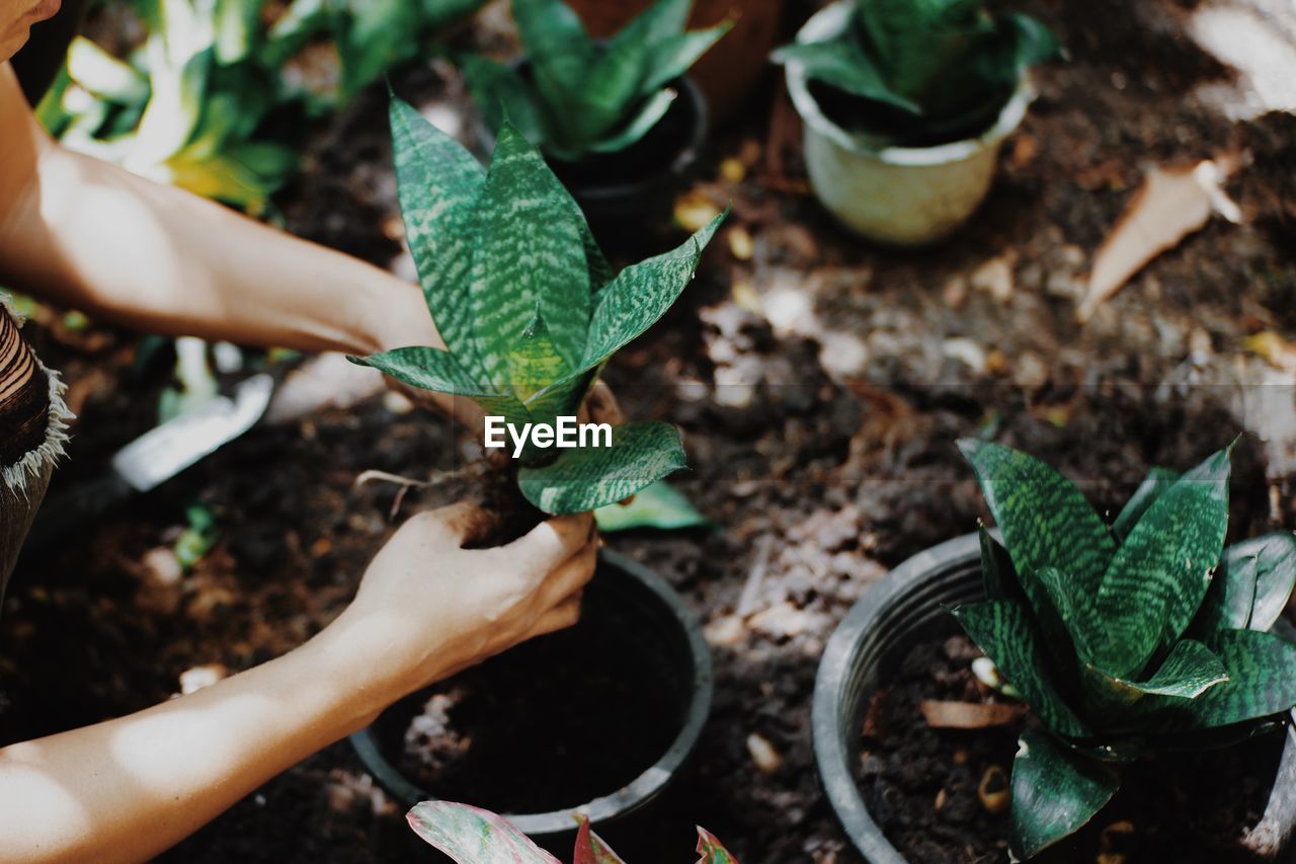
**I want the one farther from the camera, the gardening trowel or the black plastic pot at column 652, row 633.**
The gardening trowel.

**I want the one farther from the camera, the spot at column 1204, row 26 or the spot at column 387, row 326.**
The spot at column 1204, row 26.

**Looking at this photo, what's the depth of the spot at column 668, row 664, in centimetres?**
82.9cm.

